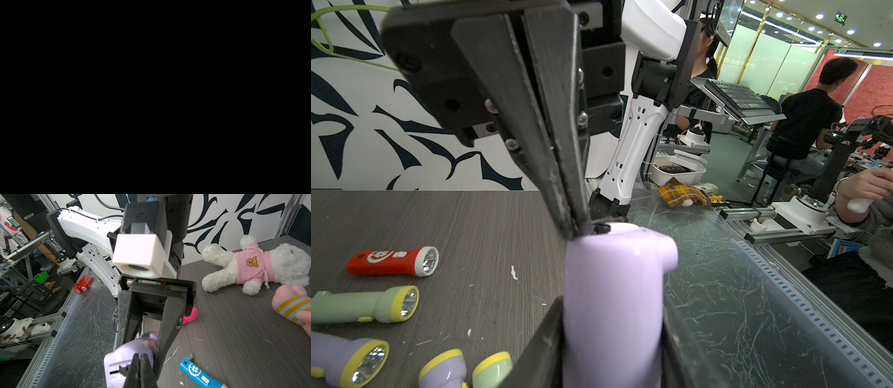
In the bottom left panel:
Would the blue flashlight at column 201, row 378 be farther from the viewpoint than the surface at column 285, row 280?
No.
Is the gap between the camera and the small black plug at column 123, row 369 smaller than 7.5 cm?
No.
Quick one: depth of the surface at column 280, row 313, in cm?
Roughly 39.9 cm.
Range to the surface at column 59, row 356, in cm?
Roughly 51.3 cm.
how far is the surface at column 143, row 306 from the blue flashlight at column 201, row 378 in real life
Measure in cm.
Roughly 28.1 cm.
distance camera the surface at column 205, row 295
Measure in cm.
Roughly 53.7 cm.
